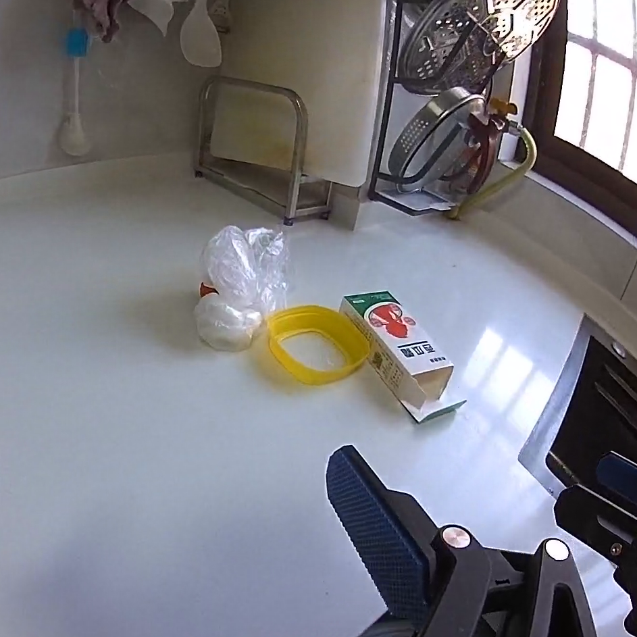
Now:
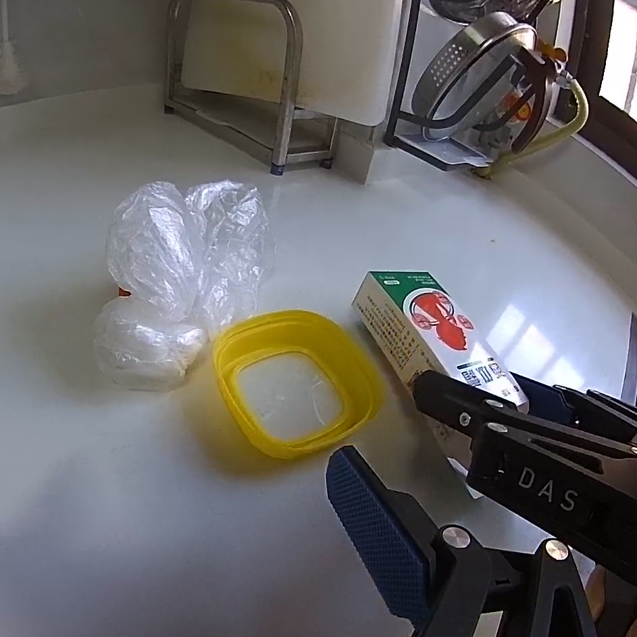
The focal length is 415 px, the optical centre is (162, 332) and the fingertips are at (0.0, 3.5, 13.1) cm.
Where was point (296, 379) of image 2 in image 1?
[318, 345]
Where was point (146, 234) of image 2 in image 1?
[230, 254]
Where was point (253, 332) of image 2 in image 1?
[289, 317]
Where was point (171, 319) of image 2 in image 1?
[244, 304]
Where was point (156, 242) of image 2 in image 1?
[235, 259]
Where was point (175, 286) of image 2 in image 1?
[247, 284]
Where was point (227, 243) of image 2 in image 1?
[266, 267]
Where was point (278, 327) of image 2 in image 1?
[303, 316]
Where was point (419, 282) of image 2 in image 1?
[378, 298]
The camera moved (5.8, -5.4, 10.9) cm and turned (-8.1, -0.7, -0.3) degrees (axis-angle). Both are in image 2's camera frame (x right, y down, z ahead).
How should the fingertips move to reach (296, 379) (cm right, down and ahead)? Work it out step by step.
In image 1: (318, 345)
Lens distortion: small
With the camera's turn undone = (318, 345) rotated by (8.1, 0.7, 0.3) degrees = (325, 287)
Shift in y = 287 − 379 = -92 px
Pixels from centre = 287 − 332 = -45 px
Depth = (focal length × move down − pixels from centre × move ahead) / shift = (415 × (-5.4) − (-45) × 10.9) / (-92) = (-2241 − (-490.5)) / (-92) = -1750.5 / (-92) = 19.0 cm
Right of the camera ≈ 6.4 cm
Down from the camera ≈ 2.3 cm
Offset = (right, down, depth) − fingertips = (6.4, 2.3, 19.0) − (0.0, 3.5, 13.1) = (6.4, -1.2, 5.9) cm
Between the fingers? no
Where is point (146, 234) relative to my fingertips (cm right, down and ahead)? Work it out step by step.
In image 1: (230, 254)
Lens distortion: small
With the camera's turn undone = (230, 254) rotated by (8.1, 0.7, 0.3) degrees = (238, 191)
Shift in x = 238 − 146 = 92 px
Pixels from centre = 238 − 162 = 76 px
Depth = (focal length × move right − pixels from centre × move ahead) / shift = (415 × 5.8 − 76 × 10.9) / 92 = (2407 − 828.4) / 92 = 1578.6 / 92 = 17.2 cm
Right of the camera = (x − centre x) × depth / focal length = (146 − 162) × 17.2 / 415 = -0.7 cm
Down from the camera = (y − centre y) × depth / focal length = (234 − 332) × 17.2 / 415 = -4.1 cm
Offset = (right, down, depth) − fingertips = (-0.7, -4.1, 17.2) − (0.0, 3.5, 13.1) = (-0.7, -7.6, 4.1) cm
Between the fingers? no
